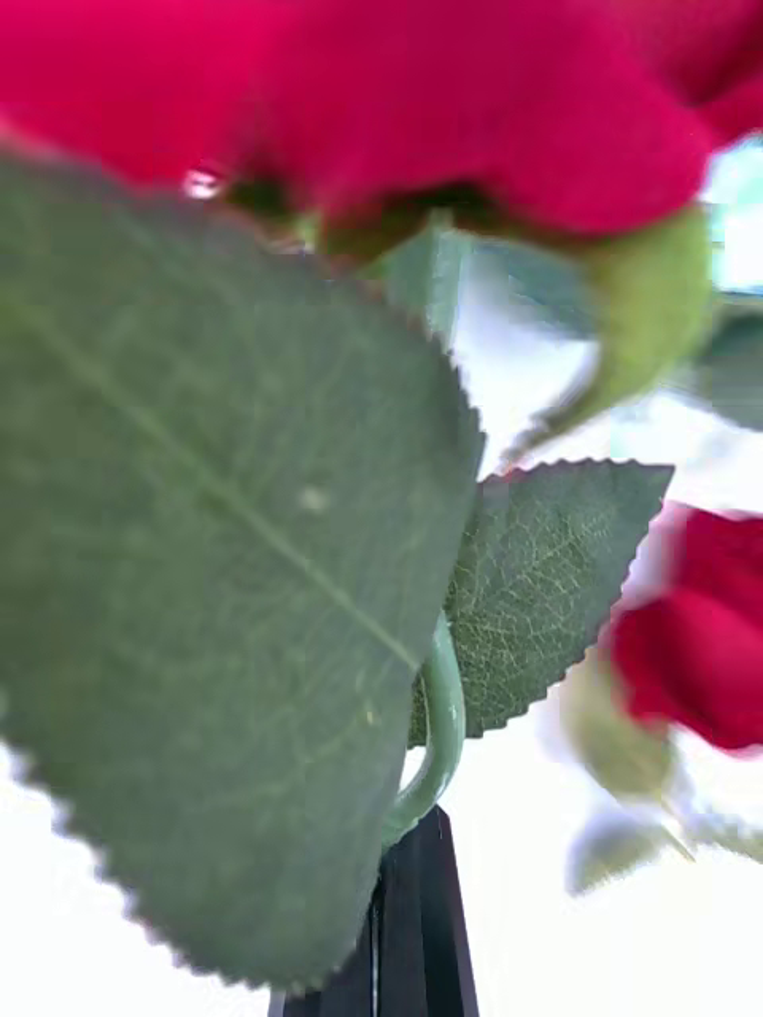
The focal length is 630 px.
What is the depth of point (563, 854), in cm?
24.7
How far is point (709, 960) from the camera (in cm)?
26.4
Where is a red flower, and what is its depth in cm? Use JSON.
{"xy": [703, 652], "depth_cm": 18.9}
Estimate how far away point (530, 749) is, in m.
0.236
